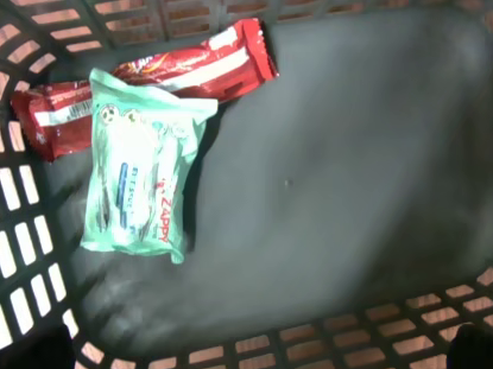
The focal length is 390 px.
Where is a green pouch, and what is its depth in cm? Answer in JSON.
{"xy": [150, 123], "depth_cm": 24.3}
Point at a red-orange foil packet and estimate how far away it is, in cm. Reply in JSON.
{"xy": [217, 70], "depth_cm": 26.5}
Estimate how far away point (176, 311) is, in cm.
31.0
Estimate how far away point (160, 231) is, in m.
0.263
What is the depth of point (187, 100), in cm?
24.6
